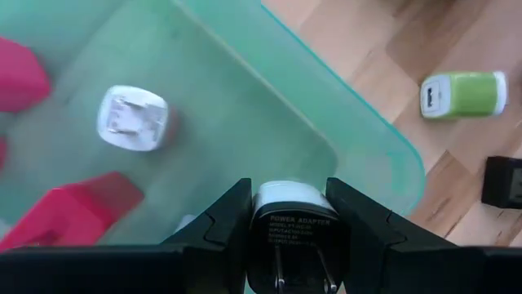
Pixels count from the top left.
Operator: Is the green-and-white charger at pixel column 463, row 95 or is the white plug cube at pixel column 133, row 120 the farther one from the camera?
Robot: Of the green-and-white charger at pixel column 463, row 95 and the white plug cube at pixel column 133, row 120, the one farther from the camera is the green-and-white charger.
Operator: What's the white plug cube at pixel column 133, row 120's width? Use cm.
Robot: The white plug cube at pixel column 133, row 120 measures 3.2 cm across.
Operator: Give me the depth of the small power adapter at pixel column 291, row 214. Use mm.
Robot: From where the picture was taken, the small power adapter at pixel column 291, row 214 is about 75 mm away.
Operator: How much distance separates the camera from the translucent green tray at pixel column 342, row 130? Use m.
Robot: In camera coordinates, the translucent green tray at pixel column 342, row 130 has a depth of 0.176 m.
